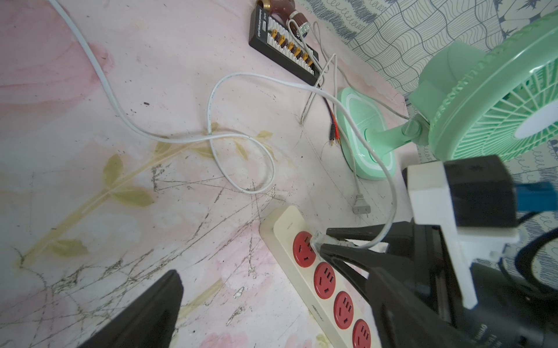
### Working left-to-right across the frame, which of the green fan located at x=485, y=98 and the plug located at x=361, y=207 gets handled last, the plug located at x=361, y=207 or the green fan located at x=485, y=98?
The green fan.

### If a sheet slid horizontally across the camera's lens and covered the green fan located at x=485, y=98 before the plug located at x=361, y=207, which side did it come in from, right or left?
Right.

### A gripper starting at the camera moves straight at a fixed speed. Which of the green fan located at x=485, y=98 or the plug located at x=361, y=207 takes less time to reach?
The green fan.

